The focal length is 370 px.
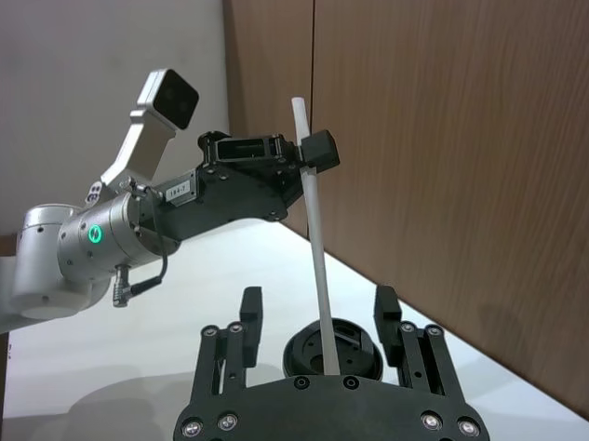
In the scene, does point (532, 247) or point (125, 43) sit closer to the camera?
point (532, 247)

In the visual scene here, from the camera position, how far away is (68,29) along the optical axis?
732 mm

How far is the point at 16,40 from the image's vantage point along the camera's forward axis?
700 millimetres

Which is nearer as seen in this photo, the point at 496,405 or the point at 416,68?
the point at 496,405

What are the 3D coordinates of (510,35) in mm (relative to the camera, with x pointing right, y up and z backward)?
(215, 184, -360)

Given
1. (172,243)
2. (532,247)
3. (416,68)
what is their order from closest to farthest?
1. (172,243)
2. (532,247)
3. (416,68)

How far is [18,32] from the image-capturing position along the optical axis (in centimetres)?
69.7

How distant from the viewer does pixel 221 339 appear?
147 mm

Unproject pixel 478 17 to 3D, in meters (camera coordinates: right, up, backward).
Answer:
(0.194, 0.215, -0.381)

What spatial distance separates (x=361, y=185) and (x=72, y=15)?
67.1 cm

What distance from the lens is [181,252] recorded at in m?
0.71

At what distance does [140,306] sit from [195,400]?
483mm

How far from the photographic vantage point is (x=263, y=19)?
2.391 feet

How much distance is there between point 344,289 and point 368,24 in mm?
398

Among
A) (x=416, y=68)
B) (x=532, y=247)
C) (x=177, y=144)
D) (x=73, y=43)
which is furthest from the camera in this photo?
(x=177, y=144)

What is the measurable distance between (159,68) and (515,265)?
32.23 inches

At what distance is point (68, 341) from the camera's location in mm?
484

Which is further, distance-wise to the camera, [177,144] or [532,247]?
[177,144]

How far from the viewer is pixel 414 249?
528 millimetres

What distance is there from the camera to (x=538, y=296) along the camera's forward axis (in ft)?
1.29

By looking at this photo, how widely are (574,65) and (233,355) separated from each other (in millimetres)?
379

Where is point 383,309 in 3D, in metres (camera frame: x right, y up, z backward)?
(0.038, -0.038, -0.156)

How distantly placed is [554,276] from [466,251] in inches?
3.91
